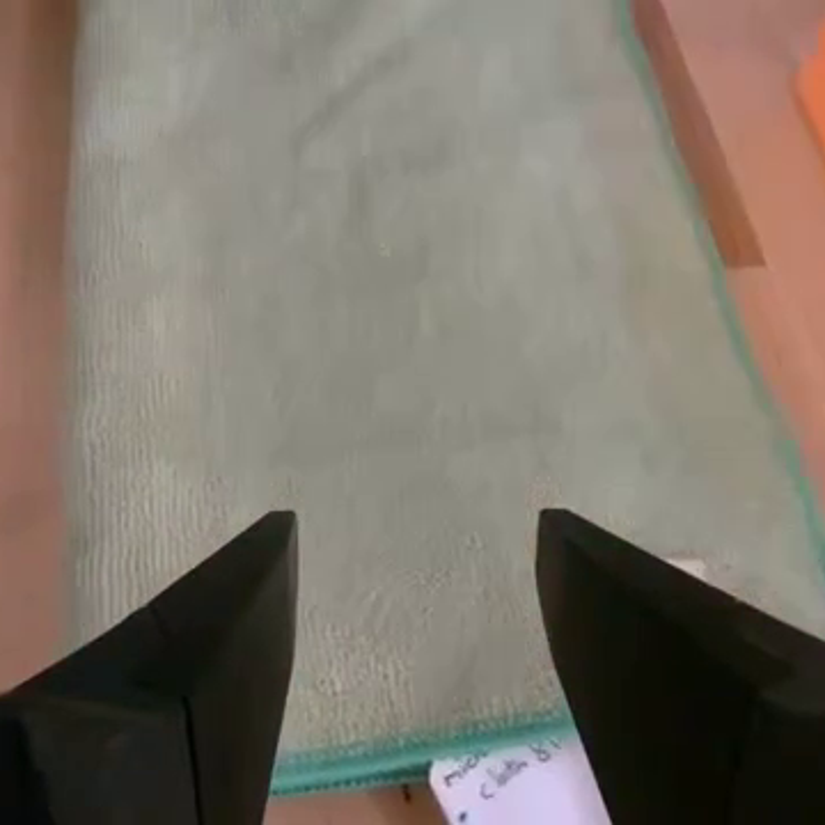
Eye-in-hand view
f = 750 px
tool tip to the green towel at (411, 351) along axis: 11.8 centimetres
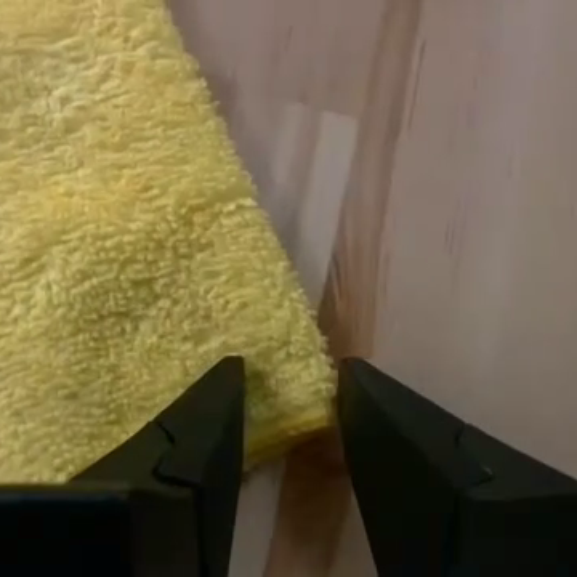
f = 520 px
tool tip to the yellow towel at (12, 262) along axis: 1.0 centimetres
